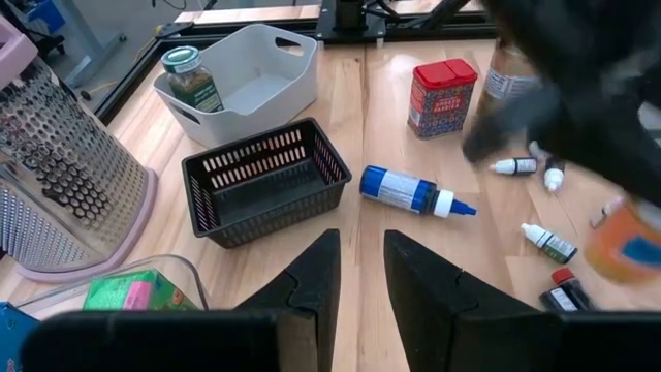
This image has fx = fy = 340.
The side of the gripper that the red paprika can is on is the right.
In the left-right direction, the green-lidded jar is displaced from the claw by 18.6 centimetres to the left.
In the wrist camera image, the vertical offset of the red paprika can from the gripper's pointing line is 2.5 centimetres up.
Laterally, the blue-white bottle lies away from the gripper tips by 6.6 centimetres to the right.
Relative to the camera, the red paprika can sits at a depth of 39.1 centimetres.
